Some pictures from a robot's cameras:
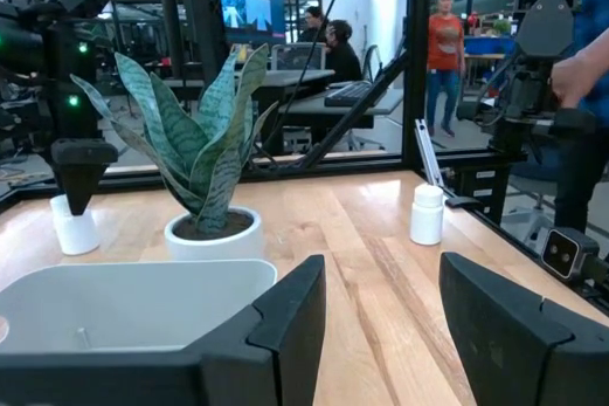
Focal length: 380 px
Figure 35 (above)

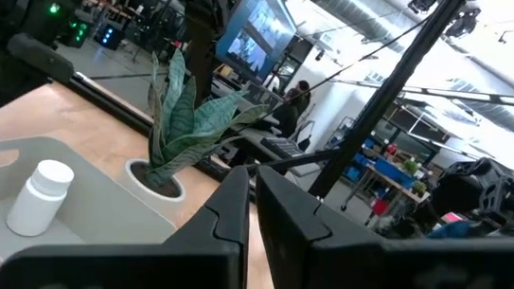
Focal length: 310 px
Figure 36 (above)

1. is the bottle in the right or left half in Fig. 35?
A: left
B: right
B
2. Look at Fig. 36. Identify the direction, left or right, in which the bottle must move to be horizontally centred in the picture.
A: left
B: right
B
